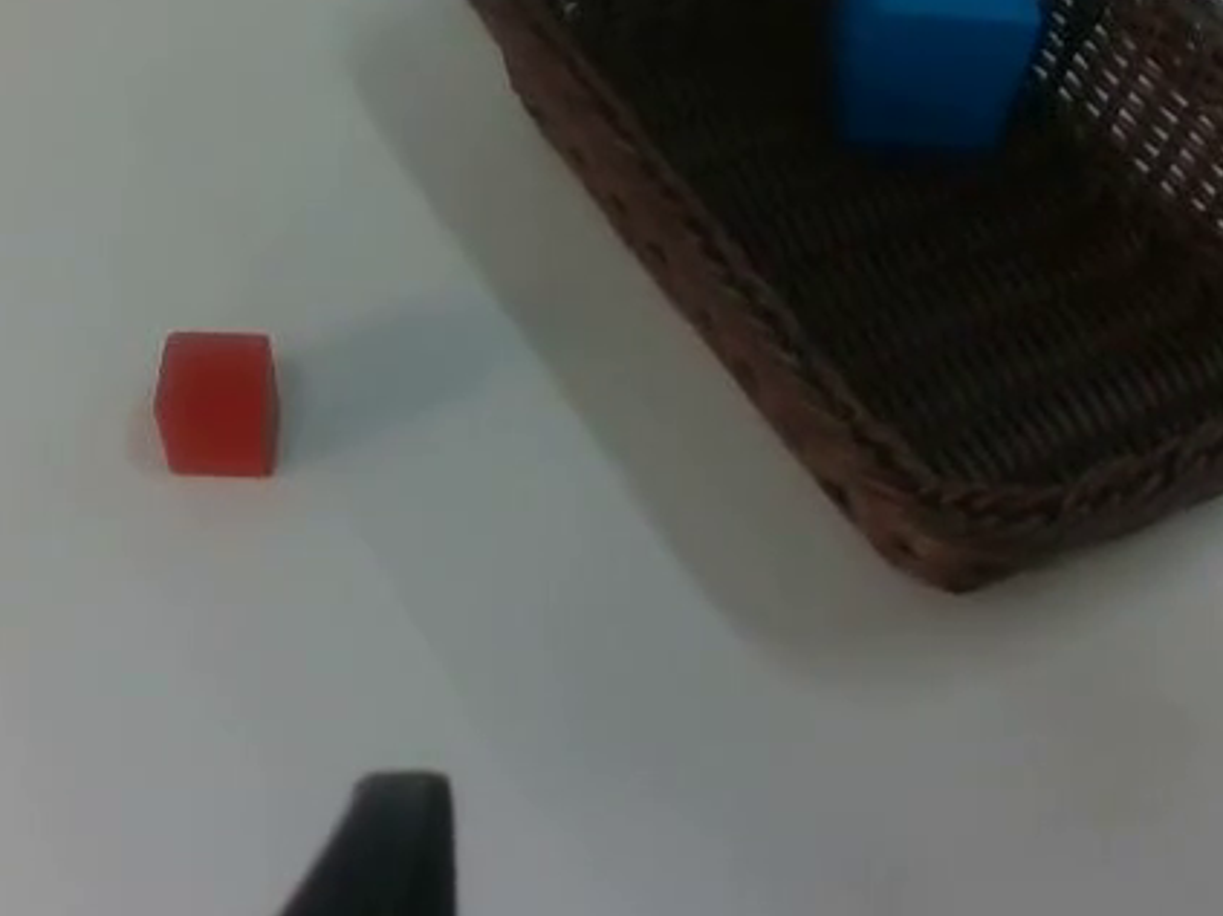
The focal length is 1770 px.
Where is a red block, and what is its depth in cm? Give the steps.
Pixel: (218, 400)
Opposite edges: (215, 333), (215, 475)
Size in the image = 475 - 333 = 142 px
True size ≈ 3.9 cm
Depth = focal length * true size / size in the image = 1770 * 3.9 / 142 = 48.6 cm
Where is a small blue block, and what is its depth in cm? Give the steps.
Pixel: (938, 18)
Opposite edges: (834, 30), (1039, 30)
Size in the image = 1039 - 834 = 205 px
True size ≈ 6.1 cm
Depth = focal length * true size / size in the image = 1770 * 6.1 / 205 = 52.7 cm
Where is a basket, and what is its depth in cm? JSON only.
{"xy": [1022, 351], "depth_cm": 50.7}
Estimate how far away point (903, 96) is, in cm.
54.2
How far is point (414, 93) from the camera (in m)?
0.60
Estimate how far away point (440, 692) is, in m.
0.45
